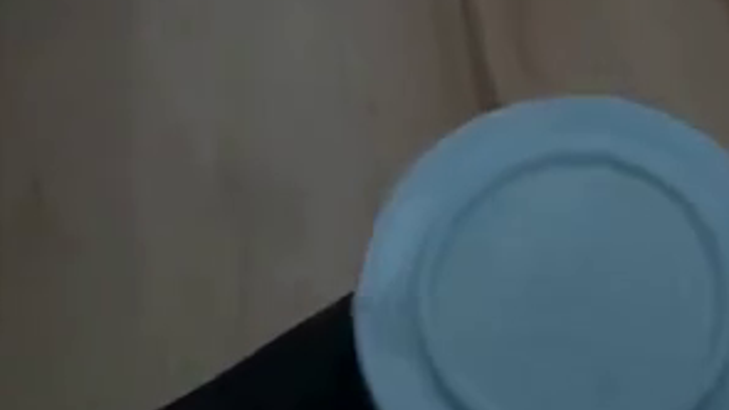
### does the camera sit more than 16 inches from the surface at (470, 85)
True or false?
False.

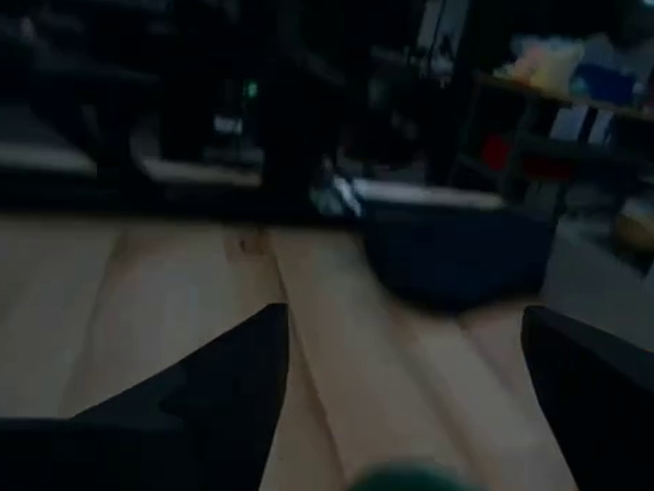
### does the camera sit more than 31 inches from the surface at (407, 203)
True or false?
False.

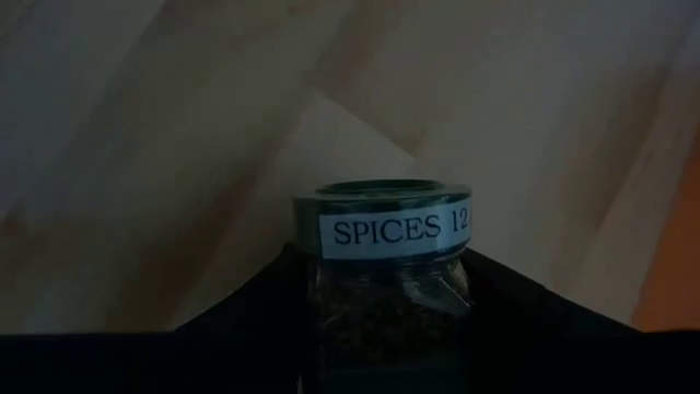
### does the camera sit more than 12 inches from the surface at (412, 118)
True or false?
False.

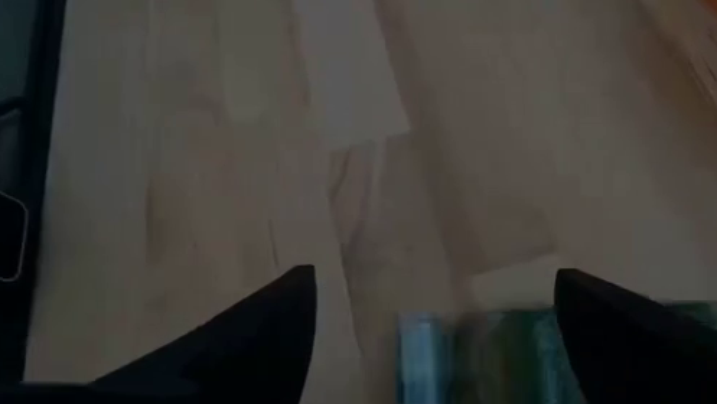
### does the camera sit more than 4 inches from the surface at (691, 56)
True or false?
True.

